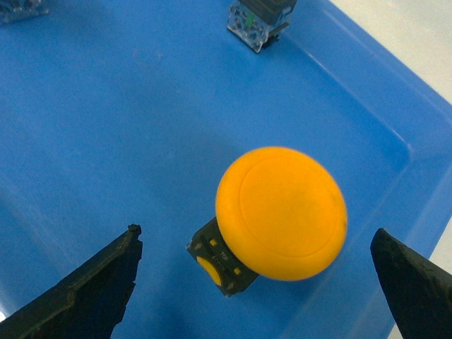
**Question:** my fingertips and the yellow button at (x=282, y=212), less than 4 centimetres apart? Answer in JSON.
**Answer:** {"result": true}

